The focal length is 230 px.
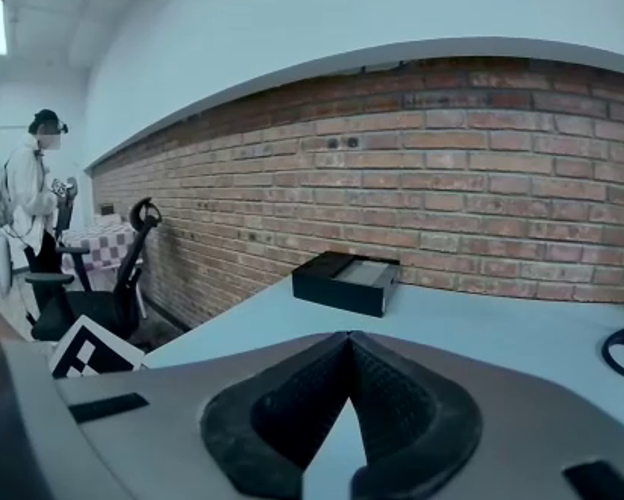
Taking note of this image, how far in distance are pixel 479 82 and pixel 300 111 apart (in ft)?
1.918

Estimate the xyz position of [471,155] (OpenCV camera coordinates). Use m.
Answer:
(0.424, -0.248, 0.484)

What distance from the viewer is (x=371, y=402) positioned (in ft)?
0.274

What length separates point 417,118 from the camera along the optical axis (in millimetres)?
534

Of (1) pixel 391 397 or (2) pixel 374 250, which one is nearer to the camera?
(1) pixel 391 397

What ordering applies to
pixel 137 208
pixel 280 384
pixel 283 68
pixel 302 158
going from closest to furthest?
pixel 280 384
pixel 283 68
pixel 302 158
pixel 137 208

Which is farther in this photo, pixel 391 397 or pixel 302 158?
pixel 302 158

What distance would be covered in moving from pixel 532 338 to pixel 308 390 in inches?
22.14

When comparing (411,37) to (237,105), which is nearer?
(411,37)

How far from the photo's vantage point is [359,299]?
0.538 m

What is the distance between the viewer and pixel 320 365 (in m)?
0.085

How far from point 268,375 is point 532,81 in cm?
79.4

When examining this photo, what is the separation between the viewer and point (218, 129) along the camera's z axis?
3.182ft

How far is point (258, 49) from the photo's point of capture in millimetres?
601

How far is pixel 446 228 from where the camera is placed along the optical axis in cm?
57.3

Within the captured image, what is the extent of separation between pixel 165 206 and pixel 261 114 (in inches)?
39.25

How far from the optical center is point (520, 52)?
0.281m

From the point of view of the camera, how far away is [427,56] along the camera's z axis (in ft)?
1.385

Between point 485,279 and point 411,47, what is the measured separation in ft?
2.186

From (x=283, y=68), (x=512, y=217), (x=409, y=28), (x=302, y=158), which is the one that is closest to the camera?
(x=409, y=28)

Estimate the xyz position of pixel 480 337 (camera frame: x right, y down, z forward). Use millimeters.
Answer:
(353, 201, 403)

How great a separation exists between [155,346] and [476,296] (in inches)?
77.08

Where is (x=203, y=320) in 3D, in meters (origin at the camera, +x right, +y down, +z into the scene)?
(-0.710, 0.466, 1.459)
